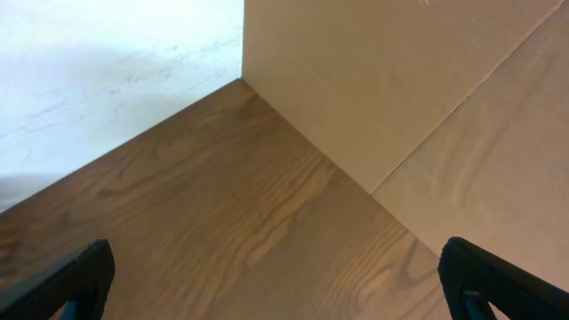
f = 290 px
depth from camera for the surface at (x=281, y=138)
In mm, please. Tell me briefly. It's roughly 646 mm from the lens.
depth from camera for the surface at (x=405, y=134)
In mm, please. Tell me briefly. It's roughly 441 mm from the lens.
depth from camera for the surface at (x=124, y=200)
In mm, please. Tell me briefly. It's roughly 531 mm from the lens.
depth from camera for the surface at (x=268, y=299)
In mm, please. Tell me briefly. It's roughly 479 mm from the lens.
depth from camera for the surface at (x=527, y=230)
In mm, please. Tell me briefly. It's roughly 382 mm from the lens.
